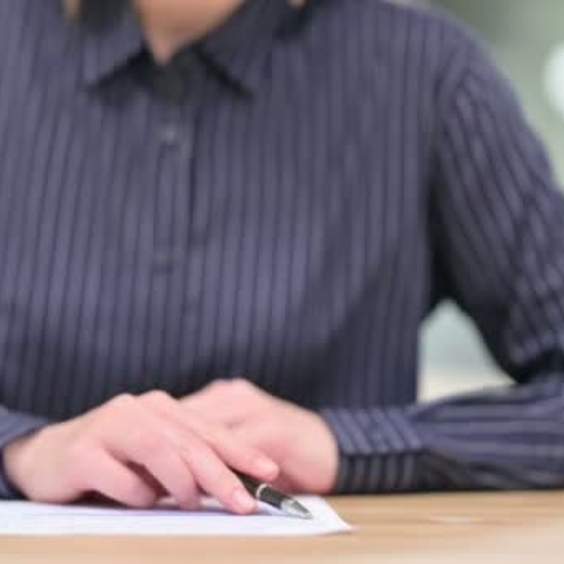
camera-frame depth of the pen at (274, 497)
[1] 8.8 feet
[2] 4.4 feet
[2] 4.4 feet
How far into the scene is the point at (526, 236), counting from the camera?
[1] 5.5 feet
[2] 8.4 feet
[1] 5.5 feet
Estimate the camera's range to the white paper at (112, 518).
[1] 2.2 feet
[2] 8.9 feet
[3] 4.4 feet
[3] 4.4 feet
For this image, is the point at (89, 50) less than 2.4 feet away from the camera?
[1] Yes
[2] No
[2] No
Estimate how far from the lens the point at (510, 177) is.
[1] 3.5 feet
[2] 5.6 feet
[2] 5.6 feet
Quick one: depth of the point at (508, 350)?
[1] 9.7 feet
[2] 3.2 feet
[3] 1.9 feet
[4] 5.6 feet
[4] 5.6 feet
